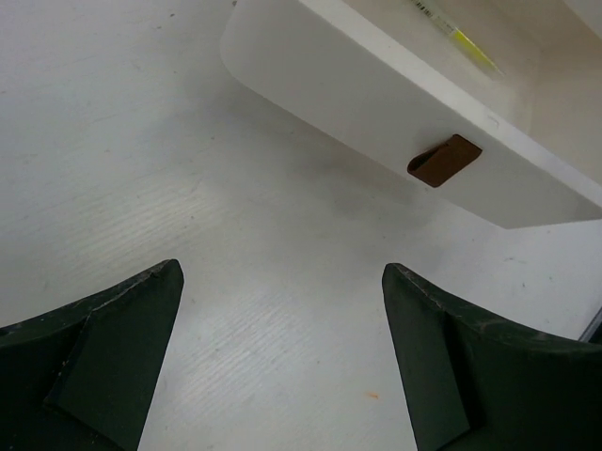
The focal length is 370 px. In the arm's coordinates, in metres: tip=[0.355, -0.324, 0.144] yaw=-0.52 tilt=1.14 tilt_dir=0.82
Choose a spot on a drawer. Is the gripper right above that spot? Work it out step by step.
Drawer: at (367, 69)
Where the gripper would land: (209, 283)
Offset right in the image ~ 0.034 m
Offset up in the image ~ 0.091 m
Image right, in the arm's axes = (cos(yaw), sin(yaw)) = (cos(-0.52), sin(-0.52)) = (0.868, -0.497)
Image up, in the arm's axes = (-sin(yaw), cos(yaw)) = (0.497, 0.868)
Move = offset right * image right + offset up * image up = 0.034 * (0.868, -0.497) + 0.091 * (0.497, 0.868) = (0.075, 0.062) m
New position = tip + move = (0.355, -0.324) + (0.075, 0.062) = (0.430, -0.262) m
Distance to move = sqrt(0.075**2 + 0.062**2) = 0.097 m
Lined up (within 0.02 m)? 0.097 >= 0.02, so no
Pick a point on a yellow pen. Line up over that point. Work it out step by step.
Yellow pen: at (483, 61)
Where the gripper would land: (209, 283)
Offset right in the image ~ 0.180 m
Offset up in the image ~ 0.169 m
Image right, in the arm's axes = (cos(yaw), sin(yaw)) = (cos(-0.52), sin(-0.52)) = (0.868, -0.497)
Image up, in the arm's axes = (-sin(yaw), cos(yaw)) = (0.497, 0.868)
Move = offset right * image right + offset up * image up = 0.180 * (0.868, -0.497) + 0.169 * (0.497, 0.868) = (0.240, 0.057) m
New position = tip + move = (0.355, -0.324) + (0.240, 0.057) = (0.595, -0.267) m
Distance to move = sqrt(0.240**2 + 0.057**2) = 0.247 m
Lined up before the move (within 0.02 m)? 0.247 >= 0.02, so no
